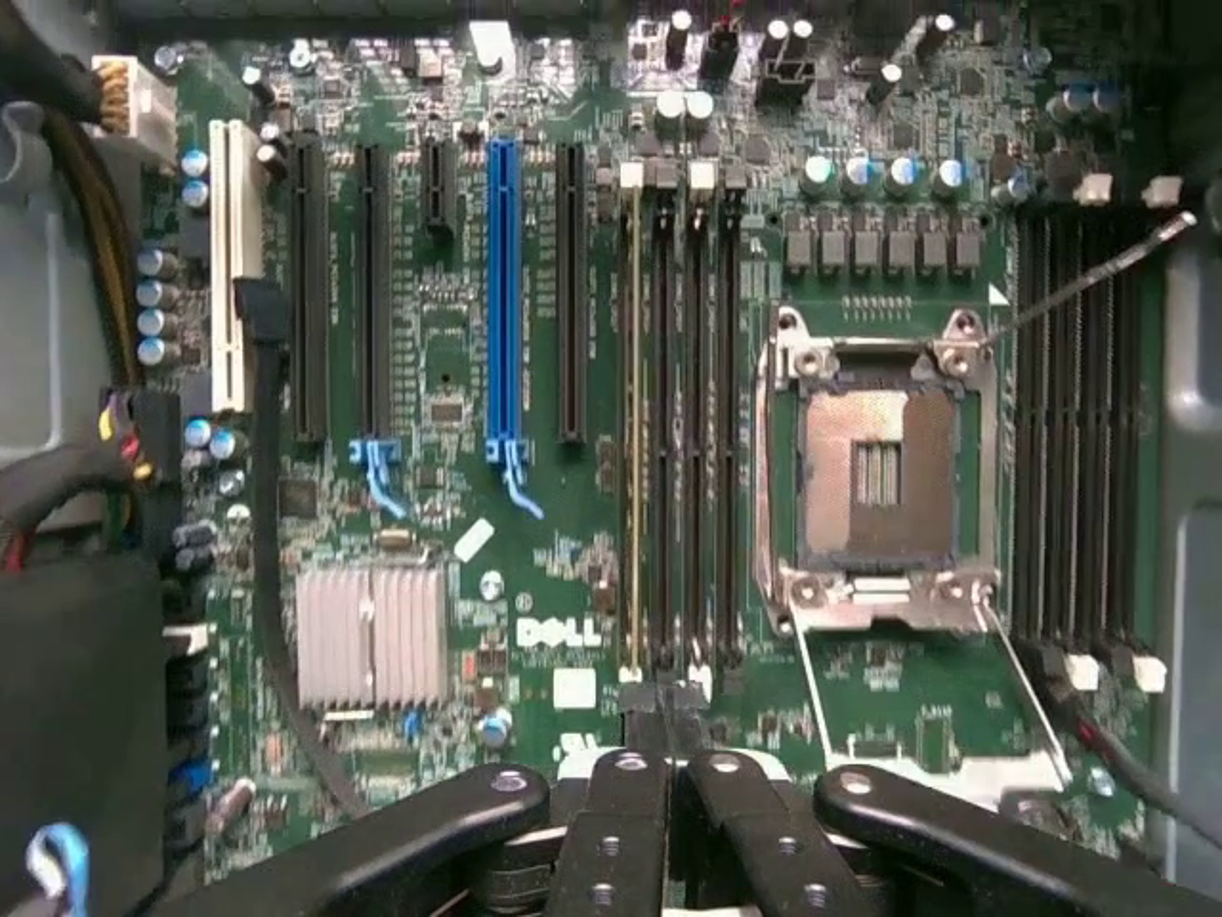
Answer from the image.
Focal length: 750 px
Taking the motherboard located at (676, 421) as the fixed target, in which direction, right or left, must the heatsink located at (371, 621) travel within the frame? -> right
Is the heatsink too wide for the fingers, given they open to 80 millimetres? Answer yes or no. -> no
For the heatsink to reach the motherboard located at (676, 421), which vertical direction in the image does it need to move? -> up
